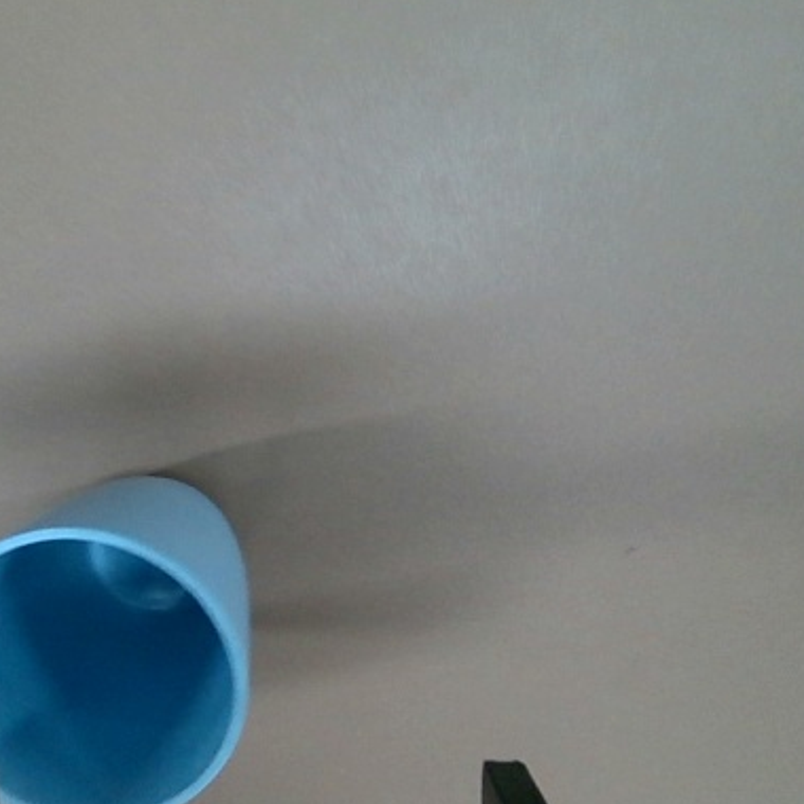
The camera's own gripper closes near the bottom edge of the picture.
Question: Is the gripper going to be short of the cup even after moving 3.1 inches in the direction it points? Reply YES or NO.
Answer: YES.

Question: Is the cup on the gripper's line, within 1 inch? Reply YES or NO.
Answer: NO.

